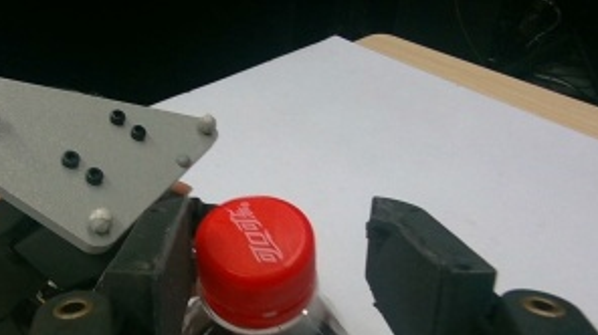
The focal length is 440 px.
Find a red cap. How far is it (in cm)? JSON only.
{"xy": [255, 231], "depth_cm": 11.1}
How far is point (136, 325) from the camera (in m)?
0.071
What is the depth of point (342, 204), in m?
0.359
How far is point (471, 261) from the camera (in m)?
0.073
